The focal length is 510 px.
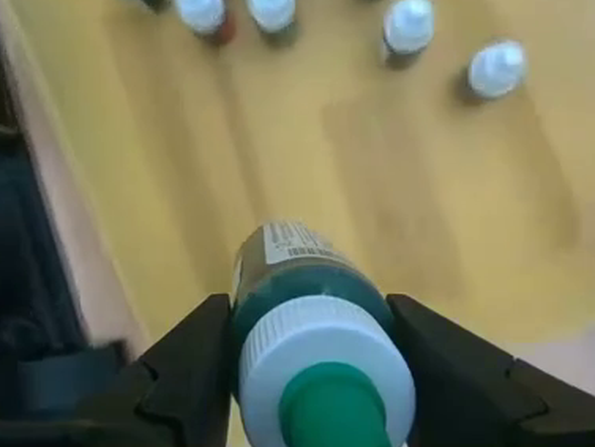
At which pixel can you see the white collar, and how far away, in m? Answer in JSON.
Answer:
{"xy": [316, 348], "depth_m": 0.080}

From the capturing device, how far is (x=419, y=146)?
23.7cm

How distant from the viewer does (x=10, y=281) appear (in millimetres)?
252

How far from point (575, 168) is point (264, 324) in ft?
0.65

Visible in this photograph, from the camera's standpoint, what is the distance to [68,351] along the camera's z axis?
9.78 inches

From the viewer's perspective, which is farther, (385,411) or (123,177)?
(123,177)

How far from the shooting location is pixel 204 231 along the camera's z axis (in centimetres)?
24.5

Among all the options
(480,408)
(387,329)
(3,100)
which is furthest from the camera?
(3,100)

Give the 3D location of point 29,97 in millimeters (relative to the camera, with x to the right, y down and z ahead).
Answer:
(-136, -64, 248)

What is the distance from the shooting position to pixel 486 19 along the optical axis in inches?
9.18

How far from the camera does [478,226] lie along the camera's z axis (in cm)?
23.7

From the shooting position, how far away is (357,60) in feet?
0.78

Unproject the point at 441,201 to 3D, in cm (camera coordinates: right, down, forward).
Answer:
(6.4, -1.0, 23.7)

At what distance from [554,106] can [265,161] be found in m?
0.13

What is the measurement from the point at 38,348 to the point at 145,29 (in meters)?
0.17

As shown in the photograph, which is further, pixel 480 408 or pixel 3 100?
pixel 3 100

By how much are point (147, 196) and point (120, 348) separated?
7.7 centimetres

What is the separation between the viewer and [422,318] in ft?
0.30
